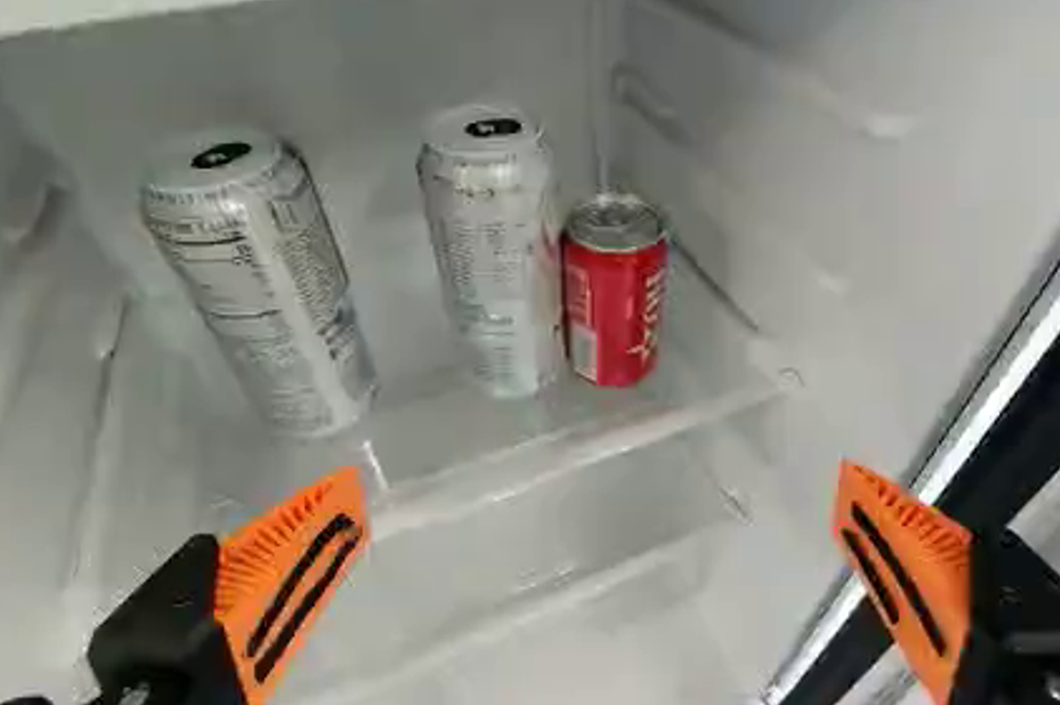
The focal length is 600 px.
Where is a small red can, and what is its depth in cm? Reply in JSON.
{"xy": [613, 248], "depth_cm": 30.0}
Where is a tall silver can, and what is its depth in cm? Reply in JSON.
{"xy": [232, 210], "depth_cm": 23.8}
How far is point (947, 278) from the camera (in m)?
0.255
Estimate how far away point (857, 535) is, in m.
0.166
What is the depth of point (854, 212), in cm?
29.0
